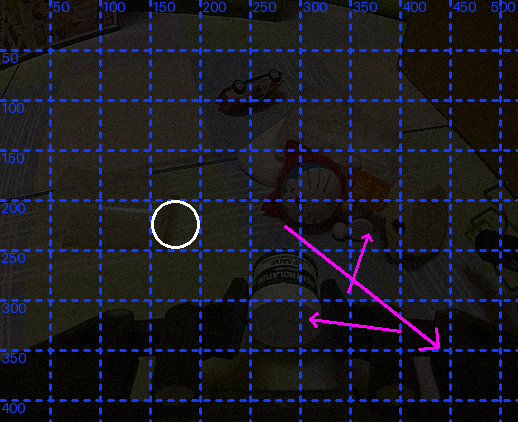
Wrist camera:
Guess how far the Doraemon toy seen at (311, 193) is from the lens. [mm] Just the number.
218
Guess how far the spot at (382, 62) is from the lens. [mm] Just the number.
414
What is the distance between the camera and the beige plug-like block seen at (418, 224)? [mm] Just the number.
205
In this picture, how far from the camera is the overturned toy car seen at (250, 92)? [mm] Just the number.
307
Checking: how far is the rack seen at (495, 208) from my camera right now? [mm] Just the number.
264
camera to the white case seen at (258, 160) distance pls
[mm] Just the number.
268
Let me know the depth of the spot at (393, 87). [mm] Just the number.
377
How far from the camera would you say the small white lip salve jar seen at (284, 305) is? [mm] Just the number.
133
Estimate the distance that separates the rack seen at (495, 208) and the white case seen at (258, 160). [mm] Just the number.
195
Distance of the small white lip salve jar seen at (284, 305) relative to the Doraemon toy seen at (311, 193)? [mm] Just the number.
98
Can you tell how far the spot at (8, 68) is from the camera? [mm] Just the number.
367
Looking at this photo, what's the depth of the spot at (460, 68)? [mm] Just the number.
304
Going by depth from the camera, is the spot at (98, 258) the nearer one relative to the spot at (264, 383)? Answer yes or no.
No
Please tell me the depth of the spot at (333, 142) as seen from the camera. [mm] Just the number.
253
